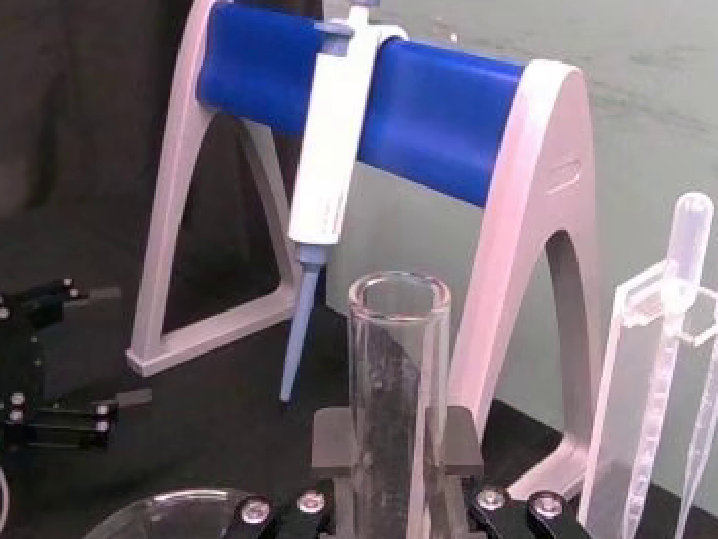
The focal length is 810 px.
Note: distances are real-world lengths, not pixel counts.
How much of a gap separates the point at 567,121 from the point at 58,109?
647 millimetres

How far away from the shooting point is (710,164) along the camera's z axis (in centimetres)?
74.0

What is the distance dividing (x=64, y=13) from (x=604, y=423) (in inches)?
26.86

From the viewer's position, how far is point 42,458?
533 millimetres

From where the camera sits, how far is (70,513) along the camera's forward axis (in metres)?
0.493

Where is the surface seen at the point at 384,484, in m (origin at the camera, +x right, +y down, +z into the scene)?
(0.004, 0.038, 0.148)

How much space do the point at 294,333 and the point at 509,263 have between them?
14.7 cm

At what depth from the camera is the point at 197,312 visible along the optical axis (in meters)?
0.703

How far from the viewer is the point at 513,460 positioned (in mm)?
553

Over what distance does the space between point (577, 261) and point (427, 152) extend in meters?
0.095

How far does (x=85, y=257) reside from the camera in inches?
30.43

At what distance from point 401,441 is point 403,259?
917 mm

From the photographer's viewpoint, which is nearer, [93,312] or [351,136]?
[351,136]

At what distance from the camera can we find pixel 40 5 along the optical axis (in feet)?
2.588

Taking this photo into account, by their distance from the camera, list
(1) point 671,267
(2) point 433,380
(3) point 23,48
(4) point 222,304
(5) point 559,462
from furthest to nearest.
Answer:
(3) point 23,48, (4) point 222,304, (5) point 559,462, (1) point 671,267, (2) point 433,380

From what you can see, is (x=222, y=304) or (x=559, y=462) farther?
(x=222, y=304)

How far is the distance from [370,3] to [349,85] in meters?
0.043

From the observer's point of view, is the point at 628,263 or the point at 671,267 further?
the point at 628,263

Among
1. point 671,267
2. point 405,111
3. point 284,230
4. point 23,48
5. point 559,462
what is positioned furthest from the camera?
point 23,48

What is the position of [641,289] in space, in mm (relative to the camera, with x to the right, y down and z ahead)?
(122, 8, 358)

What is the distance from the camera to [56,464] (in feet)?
1.733

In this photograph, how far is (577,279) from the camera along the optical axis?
16.95 inches

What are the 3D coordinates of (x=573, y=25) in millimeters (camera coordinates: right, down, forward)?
(209, -238, 771)
